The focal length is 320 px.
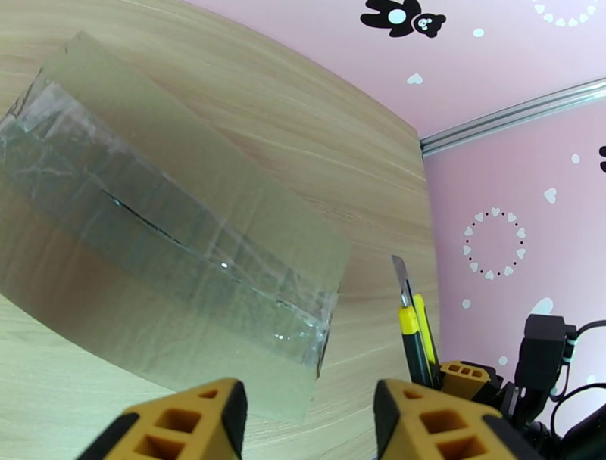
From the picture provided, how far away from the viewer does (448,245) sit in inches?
29.34

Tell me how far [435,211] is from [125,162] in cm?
78.2

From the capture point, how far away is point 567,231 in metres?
0.51

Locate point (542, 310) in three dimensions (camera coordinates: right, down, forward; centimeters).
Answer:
(52.0, 16.7, 53.5)

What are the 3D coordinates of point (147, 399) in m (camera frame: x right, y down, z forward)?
(-0.155, 0.160, 0.245)

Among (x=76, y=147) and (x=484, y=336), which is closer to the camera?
(x=76, y=147)

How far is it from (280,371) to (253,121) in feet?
1.09

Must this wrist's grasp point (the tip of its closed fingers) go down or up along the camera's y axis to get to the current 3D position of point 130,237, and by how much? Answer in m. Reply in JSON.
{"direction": "up", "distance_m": 0.047}

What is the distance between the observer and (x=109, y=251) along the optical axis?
0.385 feet

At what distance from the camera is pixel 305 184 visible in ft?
1.46

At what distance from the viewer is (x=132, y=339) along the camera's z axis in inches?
4.65

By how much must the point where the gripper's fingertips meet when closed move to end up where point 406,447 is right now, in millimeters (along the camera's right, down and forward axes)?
(21, 1, -32)

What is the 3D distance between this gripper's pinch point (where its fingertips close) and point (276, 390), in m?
0.08

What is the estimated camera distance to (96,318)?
4.28 inches

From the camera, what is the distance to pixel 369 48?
490 mm

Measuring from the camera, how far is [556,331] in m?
0.15

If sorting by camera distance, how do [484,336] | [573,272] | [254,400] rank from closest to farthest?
[254,400]
[573,272]
[484,336]

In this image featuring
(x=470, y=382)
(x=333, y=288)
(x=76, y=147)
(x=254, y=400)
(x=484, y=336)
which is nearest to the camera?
(x=76, y=147)

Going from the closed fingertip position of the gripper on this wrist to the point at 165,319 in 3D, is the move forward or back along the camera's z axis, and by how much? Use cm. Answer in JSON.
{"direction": "forward", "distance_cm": 4.0}

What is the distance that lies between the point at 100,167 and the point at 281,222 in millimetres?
107

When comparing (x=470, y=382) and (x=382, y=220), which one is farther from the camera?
(x=382, y=220)

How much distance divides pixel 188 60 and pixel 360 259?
0.39 meters

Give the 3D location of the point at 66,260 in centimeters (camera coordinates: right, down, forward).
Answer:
(-10.1, 1.1, 10.3)

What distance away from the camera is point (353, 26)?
440mm

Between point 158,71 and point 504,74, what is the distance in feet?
2.13

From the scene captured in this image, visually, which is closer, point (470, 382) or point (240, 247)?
point (240, 247)

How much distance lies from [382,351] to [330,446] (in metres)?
0.19
